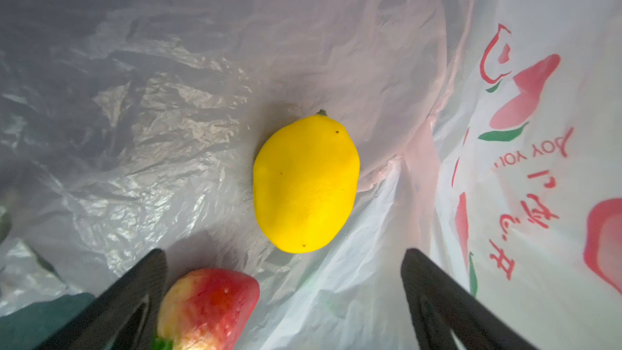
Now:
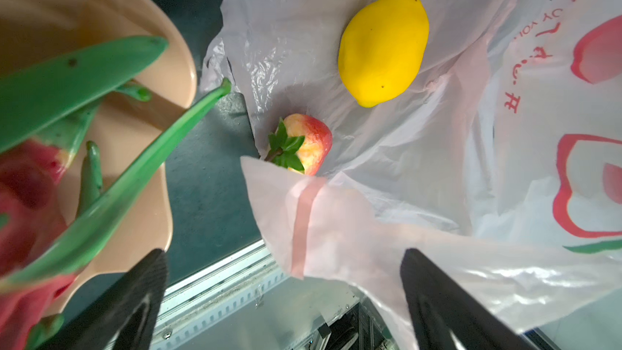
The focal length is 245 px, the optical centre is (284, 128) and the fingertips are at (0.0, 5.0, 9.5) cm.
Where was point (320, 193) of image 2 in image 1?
out of view
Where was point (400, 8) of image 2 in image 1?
[318, 146]
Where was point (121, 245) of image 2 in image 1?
out of view
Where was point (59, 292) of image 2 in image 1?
out of view
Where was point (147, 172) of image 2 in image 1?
out of view
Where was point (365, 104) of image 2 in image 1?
[289, 251]
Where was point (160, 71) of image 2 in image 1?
out of view
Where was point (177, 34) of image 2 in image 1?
out of view
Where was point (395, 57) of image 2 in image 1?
[315, 213]
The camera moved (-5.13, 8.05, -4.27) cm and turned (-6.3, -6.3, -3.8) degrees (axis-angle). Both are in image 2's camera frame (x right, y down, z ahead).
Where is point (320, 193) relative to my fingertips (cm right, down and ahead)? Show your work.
Match in image 1: out of view, so can't triangulate
Depth ≈ 14.0 cm
Right of the camera ≈ 2.0 cm
Down from the camera ≈ 3.4 cm
From the fingertips = (right, down, depth) - fingertips = (2.0, 3.4, 14.0) - (0.0, 5.0, 9.5) = (2.0, -1.6, 4.5) cm
Between the fingers? no
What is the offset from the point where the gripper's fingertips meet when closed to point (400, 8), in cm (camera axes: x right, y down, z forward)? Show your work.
Match in image 1: (318, 146)
Lens distortion: small
Without the rotation = (318, 146) rotated by (6.3, 6.3, 3.8) degrees = (345, 122)
Shift in y = 122 - 8 = 114 px
Pixels from centre = 122 - 128 = -6 px
Depth = (focal length × move down - pixels from centre × move ahead) / shift = (245 × 8.05 - (-6) × (-4.27)) / 114 = (1972.25 - 25.62) / 114 = 1946.63 / 114 = 17.1 cm
Right of the camera ≈ 8.0 cm
Down from the camera ≈ -7.8 cm
From the fingertips = (right, down, depth) - fingertips = (8.0, -7.8, 17.1) - (0.0, 5.0, 9.5) = (8.0, -12.8, 7.6) cm
Between the fingers? no
